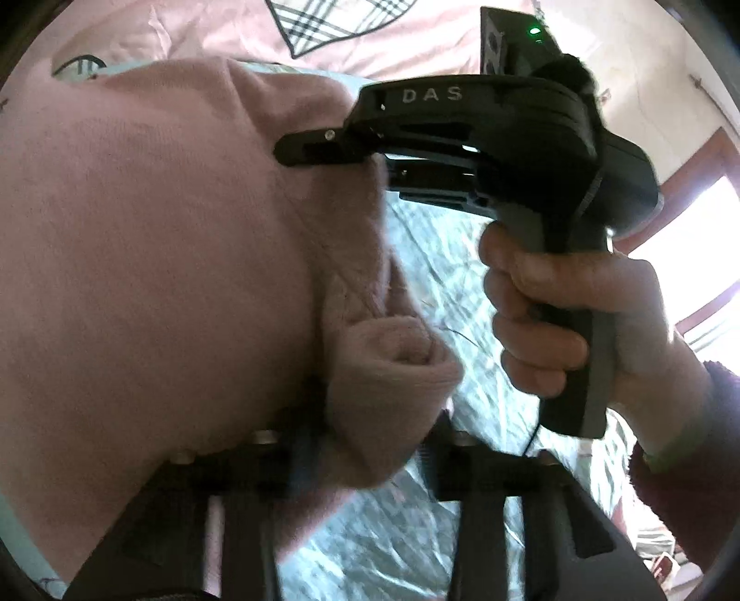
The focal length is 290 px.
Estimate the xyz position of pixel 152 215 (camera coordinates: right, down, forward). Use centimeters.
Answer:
(-8.6, -3.8, 8.7)

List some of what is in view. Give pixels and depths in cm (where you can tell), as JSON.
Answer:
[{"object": "pink knitted sweater", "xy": [153, 258], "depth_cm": 8.6}, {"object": "bright window", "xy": [694, 230]}]

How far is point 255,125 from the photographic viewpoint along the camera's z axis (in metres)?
0.126

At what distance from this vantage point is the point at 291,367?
11.3 cm

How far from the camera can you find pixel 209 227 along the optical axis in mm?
100

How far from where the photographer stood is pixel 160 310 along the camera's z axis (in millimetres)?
84

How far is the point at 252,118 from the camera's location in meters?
0.125

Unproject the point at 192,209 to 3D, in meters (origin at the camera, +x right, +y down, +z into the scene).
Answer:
(-0.072, -0.041, 0.097)

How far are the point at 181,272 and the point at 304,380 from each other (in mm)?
67

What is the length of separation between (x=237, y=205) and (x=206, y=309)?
47 mm

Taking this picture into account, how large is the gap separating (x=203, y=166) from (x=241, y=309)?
6.8 cm

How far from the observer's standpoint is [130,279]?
3.09 inches

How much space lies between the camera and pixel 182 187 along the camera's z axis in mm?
94

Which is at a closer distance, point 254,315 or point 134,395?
point 134,395

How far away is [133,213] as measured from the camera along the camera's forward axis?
0.082m

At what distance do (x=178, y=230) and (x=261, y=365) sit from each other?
0.064 metres

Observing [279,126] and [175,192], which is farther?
[279,126]
